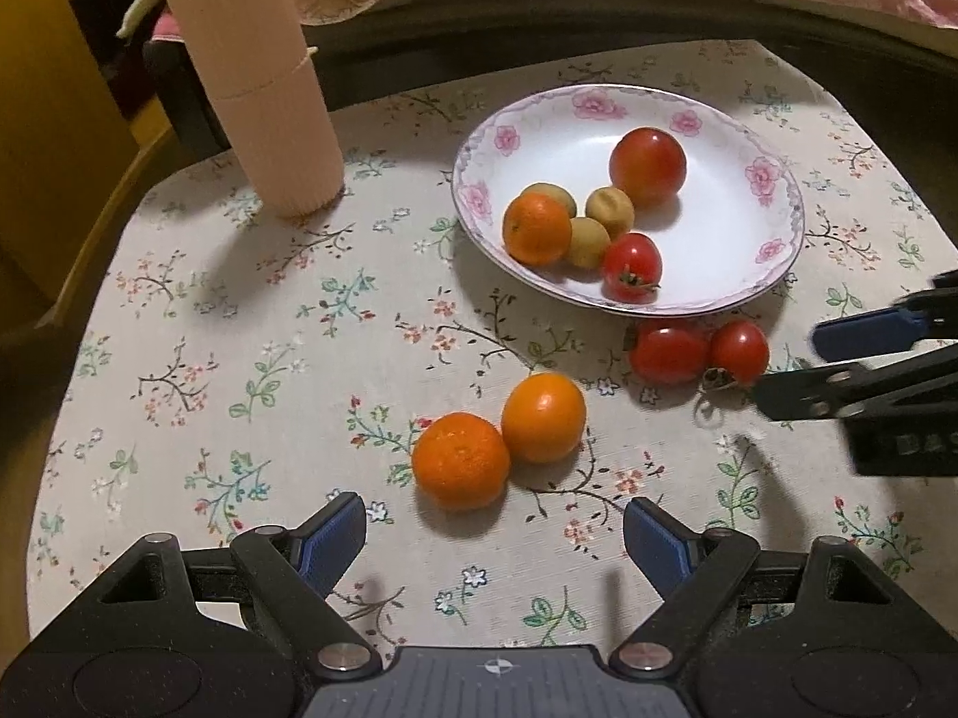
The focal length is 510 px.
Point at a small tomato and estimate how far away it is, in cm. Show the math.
Location: (630, 267)
Opposite edges: (601, 263), (662, 272)
Size in the image = √((662 − 601)² + (272 − 263)²) = 62 px
Actual size ≈ 2.7 cm
Depth = focal length × actual size ÷ size in the image = 510 × 2.7 ÷ 62 = 22.2 cm
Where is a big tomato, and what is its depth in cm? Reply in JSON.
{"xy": [647, 157], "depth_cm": 22.9}
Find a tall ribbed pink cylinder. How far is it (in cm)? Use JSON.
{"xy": [252, 68], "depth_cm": 19.0}
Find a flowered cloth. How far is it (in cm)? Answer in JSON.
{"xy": [225, 370], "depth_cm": 23.3}
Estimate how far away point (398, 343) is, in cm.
23.5
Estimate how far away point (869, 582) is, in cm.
6.9
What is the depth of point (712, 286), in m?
0.226
